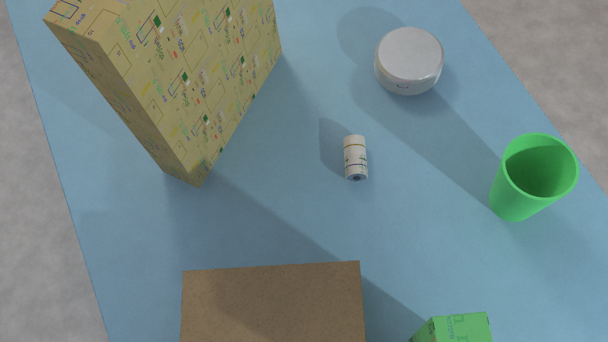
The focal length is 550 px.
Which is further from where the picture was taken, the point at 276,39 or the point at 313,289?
the point at 276,39

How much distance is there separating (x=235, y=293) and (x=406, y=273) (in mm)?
193

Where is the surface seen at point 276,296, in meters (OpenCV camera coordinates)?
(-0.027, 0.121, 0.532)

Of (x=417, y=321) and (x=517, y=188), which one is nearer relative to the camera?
(x=517, y=188)

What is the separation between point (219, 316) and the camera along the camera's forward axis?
20.79 inches

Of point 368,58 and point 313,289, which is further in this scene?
point 368,58

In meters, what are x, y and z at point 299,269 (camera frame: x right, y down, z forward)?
(-0.004, 0.097, 0.540)

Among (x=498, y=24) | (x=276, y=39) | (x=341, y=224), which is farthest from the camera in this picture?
(x=498, y=24)

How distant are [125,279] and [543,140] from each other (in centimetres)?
47.6

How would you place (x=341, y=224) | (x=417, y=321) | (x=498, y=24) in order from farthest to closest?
(x=498, y=24)
(x=341, y=224)
(x=417, y=321)

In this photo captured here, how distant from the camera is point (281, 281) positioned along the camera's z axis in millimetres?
537

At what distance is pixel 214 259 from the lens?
0.627 meters

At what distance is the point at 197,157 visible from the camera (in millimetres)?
620

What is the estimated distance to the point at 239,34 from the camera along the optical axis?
0.593 metres

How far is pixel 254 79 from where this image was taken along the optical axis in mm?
679

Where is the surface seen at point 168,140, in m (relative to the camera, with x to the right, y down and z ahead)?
(-0.134, -0.030, 0.544)

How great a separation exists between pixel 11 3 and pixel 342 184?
556mm

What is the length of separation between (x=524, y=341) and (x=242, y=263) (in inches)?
12.28

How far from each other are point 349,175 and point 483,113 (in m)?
0.189

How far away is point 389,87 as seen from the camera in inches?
26.93

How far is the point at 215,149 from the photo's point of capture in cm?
65.8

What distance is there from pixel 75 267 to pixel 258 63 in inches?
45.62

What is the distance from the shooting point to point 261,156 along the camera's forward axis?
0.673m
